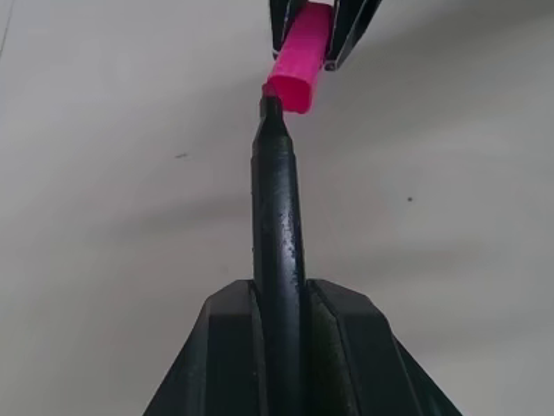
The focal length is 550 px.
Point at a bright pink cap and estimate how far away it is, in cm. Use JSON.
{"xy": [291, 80], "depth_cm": 12.1}
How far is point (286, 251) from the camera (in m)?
0.096
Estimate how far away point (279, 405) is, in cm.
7.9
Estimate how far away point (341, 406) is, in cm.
6.7
